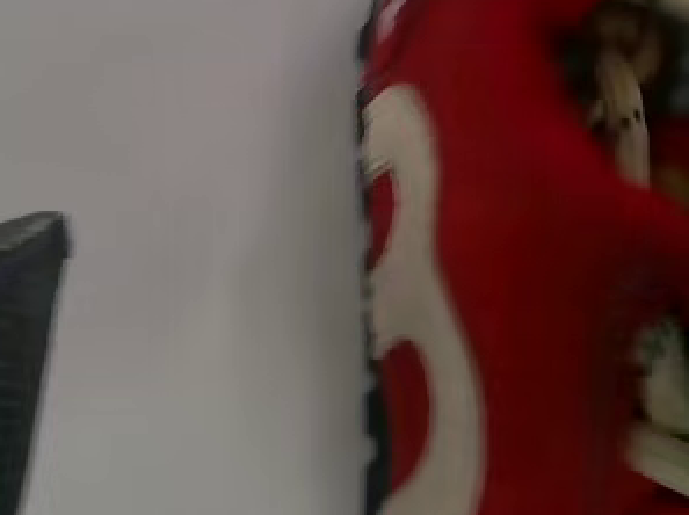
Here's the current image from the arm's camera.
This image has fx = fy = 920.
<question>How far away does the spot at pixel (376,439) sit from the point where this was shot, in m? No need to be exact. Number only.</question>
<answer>0.13</answer>
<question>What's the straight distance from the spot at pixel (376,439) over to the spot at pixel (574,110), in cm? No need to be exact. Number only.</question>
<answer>6</answer>
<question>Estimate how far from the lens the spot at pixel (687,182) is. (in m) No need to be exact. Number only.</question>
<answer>0.10</answer>
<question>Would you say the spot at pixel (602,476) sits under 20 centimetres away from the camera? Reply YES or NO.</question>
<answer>YES</answer>
